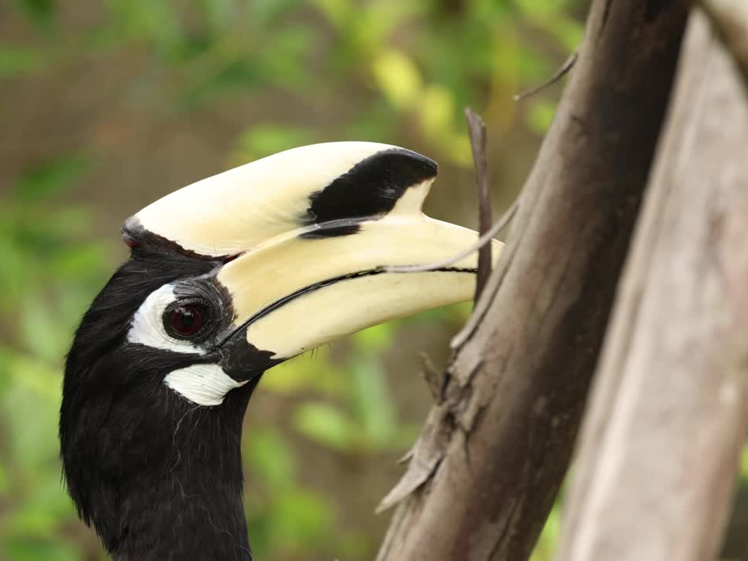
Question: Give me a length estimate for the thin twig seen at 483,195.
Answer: 8.0 cm

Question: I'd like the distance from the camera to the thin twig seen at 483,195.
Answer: 70.7 cm

